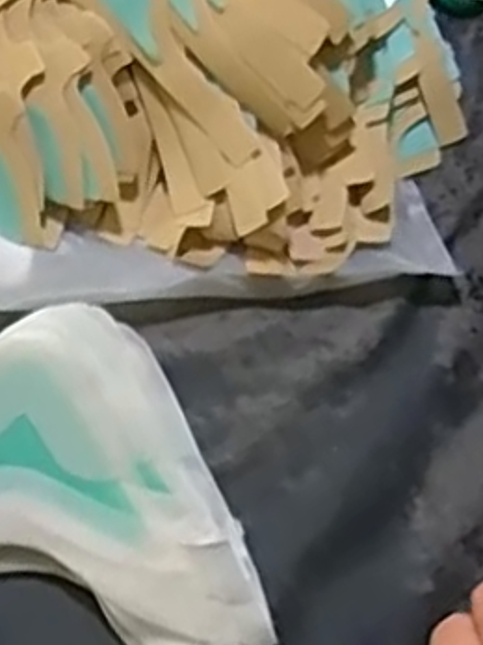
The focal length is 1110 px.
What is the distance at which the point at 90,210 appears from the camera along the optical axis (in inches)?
23.17

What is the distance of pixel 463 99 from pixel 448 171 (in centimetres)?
4.7

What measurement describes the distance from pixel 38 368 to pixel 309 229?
164mm

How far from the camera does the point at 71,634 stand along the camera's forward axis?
1.753 ft

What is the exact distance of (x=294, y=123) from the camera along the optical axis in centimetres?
55.7

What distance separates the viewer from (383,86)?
61.2 centimetres

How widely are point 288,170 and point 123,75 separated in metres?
0.10

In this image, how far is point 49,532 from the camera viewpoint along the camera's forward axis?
51.9cm

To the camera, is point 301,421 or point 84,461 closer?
point 84,461

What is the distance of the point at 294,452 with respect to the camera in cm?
57.3

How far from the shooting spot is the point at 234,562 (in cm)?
53.5

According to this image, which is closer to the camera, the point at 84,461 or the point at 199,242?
the point at 84,461

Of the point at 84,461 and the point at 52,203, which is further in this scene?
the point at 52,203

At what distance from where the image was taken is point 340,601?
21.61 inches

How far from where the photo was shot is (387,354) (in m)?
0.59

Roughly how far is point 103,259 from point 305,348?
0.12 metres

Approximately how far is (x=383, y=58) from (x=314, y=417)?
0.20 meters

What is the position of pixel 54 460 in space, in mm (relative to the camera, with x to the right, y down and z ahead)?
(-86, 62, 521)

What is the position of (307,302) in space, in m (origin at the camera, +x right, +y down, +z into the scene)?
(0.034, -0.011, 0.593)

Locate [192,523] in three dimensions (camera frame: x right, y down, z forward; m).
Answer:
(-0.023, 0.090, 0.530)

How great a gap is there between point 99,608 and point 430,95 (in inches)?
12.80
